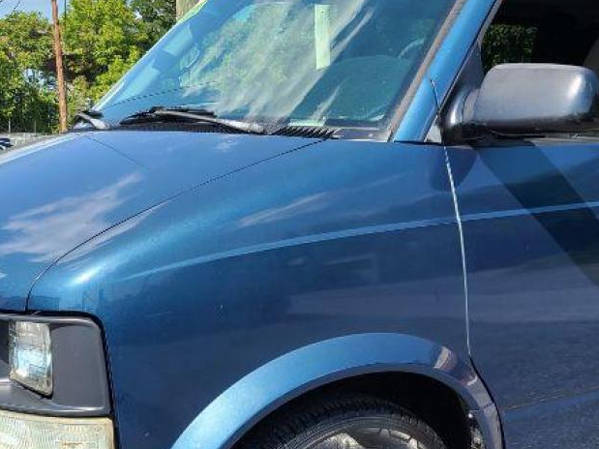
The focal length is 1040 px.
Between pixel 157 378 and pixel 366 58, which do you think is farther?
pixel 366 58

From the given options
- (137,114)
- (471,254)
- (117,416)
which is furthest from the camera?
(137,114)

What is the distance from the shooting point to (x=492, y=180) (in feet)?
8.97

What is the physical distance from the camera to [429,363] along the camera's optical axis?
8.43 feet

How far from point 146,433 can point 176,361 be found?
164 mm

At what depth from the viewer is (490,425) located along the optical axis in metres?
2.72

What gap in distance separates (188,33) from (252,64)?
0.58 meters

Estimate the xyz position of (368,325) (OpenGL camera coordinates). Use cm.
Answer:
(17, -24, -250)

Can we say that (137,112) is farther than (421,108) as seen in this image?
Yes

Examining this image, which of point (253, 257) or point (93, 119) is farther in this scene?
point (93, 119)

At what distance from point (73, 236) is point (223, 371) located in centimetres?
45

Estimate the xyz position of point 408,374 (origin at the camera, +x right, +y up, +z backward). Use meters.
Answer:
(0.28, -0.39, -2.65)

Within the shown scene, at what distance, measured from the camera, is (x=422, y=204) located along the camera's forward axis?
2608 mm

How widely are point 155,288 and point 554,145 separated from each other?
1.27m

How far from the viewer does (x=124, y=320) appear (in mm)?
2227

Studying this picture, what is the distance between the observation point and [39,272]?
7.55 ft

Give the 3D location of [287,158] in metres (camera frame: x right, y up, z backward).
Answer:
(-0.03, 0.16, -2.60)

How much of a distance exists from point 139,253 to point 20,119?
2820 inches

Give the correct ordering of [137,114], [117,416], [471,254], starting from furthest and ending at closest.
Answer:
1. [137,114]
2. [471,254]
3. [117,416]

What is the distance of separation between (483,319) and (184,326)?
2.76 ft

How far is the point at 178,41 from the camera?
150 inches

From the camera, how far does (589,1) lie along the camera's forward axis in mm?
3896

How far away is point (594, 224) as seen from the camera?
2.92 meters
